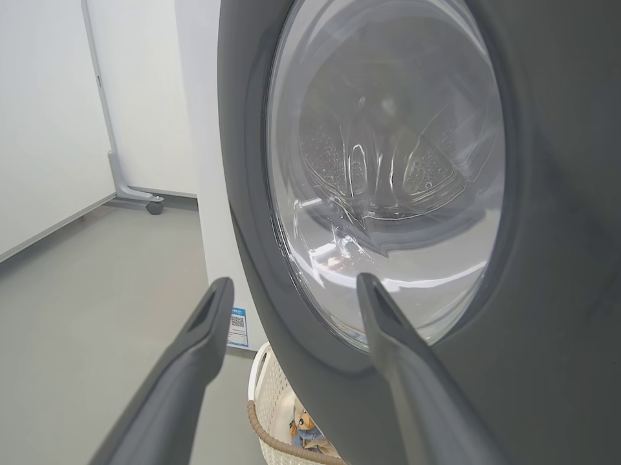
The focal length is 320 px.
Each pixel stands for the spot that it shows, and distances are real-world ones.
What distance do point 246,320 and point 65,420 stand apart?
34.9 centimetres

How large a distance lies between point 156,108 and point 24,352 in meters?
0.771

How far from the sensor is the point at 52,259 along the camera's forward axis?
35.68 inches

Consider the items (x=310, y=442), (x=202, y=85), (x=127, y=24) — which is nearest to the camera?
(x=202, y=85)

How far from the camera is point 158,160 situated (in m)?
1.116

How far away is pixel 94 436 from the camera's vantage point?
503 millimetres

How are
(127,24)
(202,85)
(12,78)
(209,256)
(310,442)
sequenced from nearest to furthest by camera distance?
(202,85) < (310,442) < (209,256) < (12,78) < (127,24)

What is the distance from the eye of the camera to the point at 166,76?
3.127 ft

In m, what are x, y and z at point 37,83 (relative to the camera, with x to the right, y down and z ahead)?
(-0.739, -0.405, 0.797)

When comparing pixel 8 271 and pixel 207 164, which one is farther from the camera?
pixel 8 271

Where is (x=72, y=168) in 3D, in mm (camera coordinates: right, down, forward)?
(-755, -202, 964)

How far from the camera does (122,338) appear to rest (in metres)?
0.688

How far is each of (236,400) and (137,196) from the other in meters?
0.925

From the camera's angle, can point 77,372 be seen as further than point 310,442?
Yes

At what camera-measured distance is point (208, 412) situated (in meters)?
0.561

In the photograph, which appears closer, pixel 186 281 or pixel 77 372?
pixel 77 372

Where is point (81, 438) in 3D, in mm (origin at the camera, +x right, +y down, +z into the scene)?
(-375, 339, 501)

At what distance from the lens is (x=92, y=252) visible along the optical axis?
0.960 m

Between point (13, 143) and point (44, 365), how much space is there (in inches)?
22.92

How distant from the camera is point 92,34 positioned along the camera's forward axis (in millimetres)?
913

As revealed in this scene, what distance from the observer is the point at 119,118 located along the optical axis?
1.048 m

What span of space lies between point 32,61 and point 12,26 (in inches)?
3.51

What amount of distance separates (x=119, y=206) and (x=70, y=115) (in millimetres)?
405
